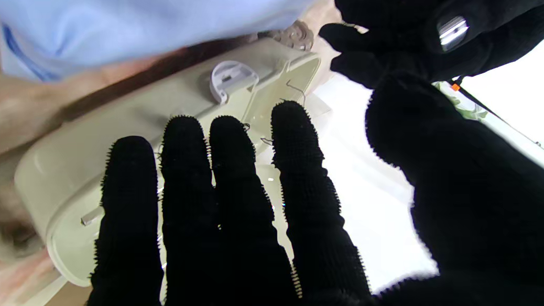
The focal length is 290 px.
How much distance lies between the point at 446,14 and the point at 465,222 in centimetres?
13.0

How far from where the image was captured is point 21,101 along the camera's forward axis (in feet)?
0.51

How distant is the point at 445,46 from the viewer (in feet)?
0.49

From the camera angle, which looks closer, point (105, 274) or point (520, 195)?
point (520, 195)

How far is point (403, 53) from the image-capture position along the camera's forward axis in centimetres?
18.8

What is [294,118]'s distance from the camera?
12.0cm

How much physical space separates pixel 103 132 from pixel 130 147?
0.252 feet

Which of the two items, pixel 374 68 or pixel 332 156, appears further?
pixel 332 156

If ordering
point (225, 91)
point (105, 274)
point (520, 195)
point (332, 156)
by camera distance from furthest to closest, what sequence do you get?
point (332, 156), point (225, 91), point (105, 274), point (520, 195)

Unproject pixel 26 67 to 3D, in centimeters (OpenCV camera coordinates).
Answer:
(-11.7, -4.1, 12.9)

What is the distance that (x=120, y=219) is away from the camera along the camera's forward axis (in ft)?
0.31

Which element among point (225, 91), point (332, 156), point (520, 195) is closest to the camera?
point (520, 195)

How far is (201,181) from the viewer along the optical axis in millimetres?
103

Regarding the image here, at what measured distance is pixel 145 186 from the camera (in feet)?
0.33

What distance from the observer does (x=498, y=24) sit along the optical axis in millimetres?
153

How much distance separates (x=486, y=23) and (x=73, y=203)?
0.23 meters

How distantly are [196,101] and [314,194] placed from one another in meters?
0.12

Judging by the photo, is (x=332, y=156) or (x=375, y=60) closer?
(x=375, y=60)

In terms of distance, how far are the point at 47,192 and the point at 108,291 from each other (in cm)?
10.1

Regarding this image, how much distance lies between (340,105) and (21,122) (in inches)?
30.06

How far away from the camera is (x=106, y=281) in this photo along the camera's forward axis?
82mm

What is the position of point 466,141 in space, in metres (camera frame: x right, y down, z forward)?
(0.040, -0.002, 0.061)

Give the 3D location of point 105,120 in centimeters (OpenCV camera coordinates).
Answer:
(-10.2, -2.0, 16.9)
